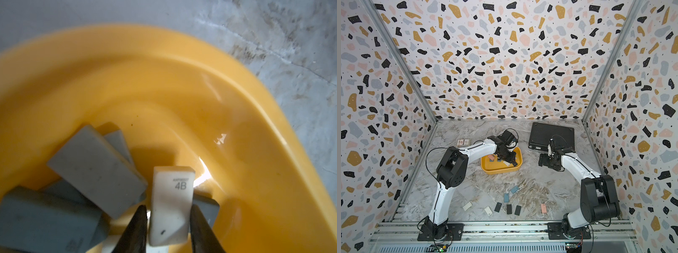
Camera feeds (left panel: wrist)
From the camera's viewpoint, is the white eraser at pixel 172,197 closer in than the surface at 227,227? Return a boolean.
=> true
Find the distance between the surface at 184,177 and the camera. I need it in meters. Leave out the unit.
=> 0.082
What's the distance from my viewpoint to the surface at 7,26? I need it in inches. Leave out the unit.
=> 2.9
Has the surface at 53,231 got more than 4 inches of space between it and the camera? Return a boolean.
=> false
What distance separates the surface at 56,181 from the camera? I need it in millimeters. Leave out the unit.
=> 77
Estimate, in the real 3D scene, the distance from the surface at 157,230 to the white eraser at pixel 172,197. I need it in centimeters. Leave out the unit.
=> 2.1
